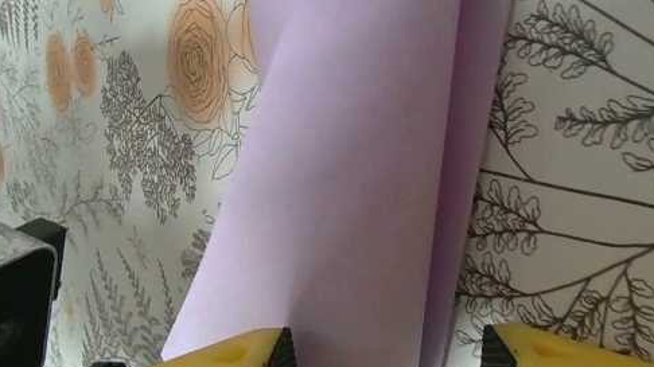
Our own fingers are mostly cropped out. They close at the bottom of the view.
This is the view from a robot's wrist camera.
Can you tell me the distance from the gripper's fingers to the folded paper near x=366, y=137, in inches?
1.5
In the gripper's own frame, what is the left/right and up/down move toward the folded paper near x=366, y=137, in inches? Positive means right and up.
(-0.2, 1.3)
